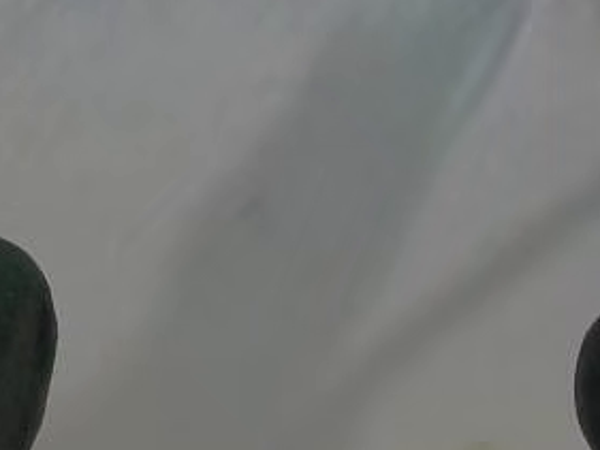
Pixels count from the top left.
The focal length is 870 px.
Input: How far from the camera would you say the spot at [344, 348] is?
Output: Approximately 29.4 cm.
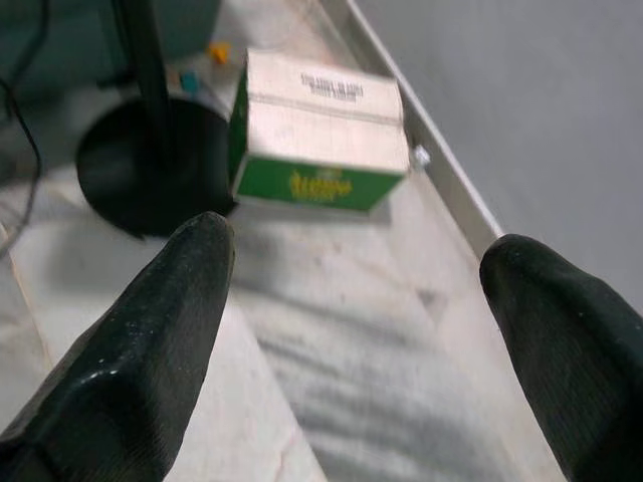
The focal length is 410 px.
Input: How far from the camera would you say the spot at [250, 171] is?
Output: Approximately 67.5 cm.
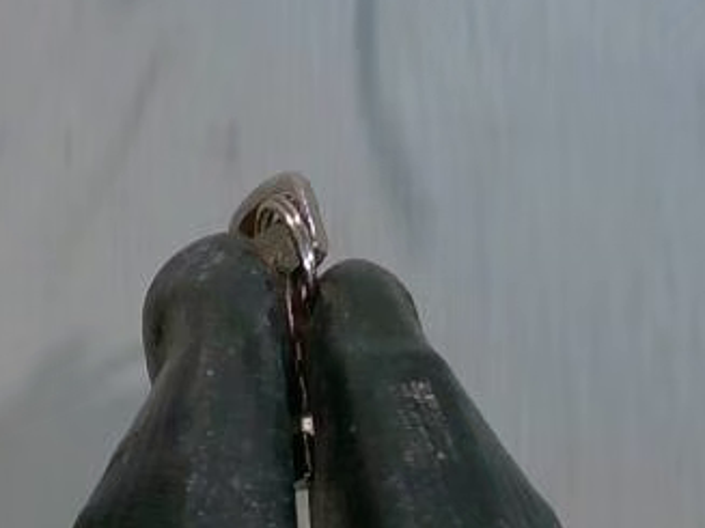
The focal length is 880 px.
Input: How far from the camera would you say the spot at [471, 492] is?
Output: Approximately 6.5 cm.
